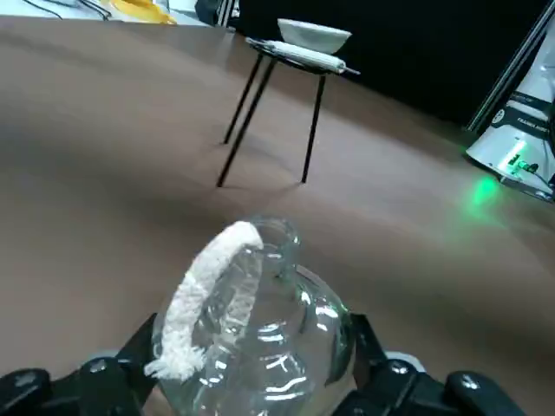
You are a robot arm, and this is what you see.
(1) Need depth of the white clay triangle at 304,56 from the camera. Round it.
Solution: ~28cm
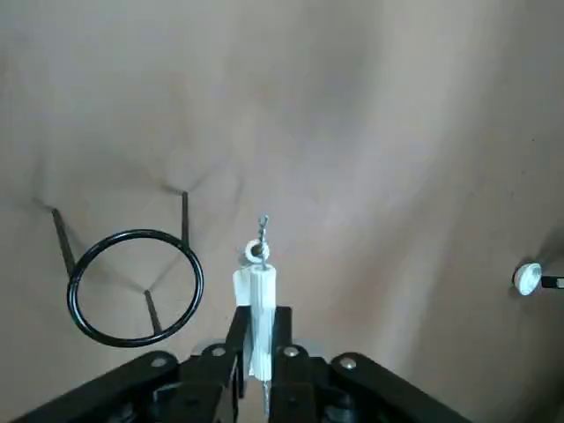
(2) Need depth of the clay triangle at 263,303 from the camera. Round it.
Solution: ~15cm
